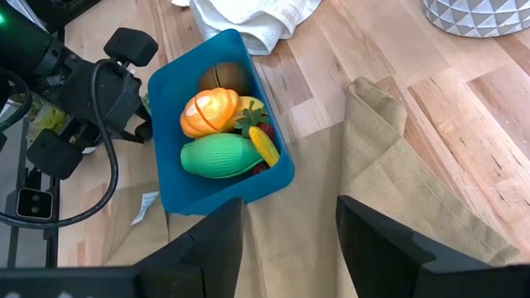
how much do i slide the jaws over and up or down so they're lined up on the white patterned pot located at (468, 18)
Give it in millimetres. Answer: Right 175 mm / up 86 mm
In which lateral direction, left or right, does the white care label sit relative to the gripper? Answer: Left
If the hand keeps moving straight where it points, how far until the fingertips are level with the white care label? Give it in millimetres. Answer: Around 222 mm
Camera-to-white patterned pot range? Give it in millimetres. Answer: Around 260 mm
